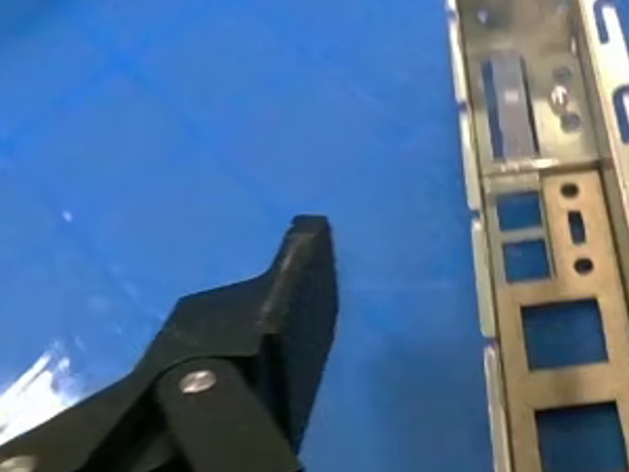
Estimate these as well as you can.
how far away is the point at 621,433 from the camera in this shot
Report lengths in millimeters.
Approximately 158 millimetres.
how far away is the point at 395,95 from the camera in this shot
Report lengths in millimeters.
Approximately 214 millimetres.
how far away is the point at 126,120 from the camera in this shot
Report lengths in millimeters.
Approximately 229 millimetres.
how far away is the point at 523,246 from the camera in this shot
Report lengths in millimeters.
Approximately 179 millimetres.
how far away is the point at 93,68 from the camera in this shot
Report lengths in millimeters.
Approximately 239 millimetres.
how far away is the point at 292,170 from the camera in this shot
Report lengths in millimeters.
Approximately 211 millimetres.
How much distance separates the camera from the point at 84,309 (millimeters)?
Approximately 207 millimetres.
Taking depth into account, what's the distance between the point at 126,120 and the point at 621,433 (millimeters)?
Approximately 136 millimetres.
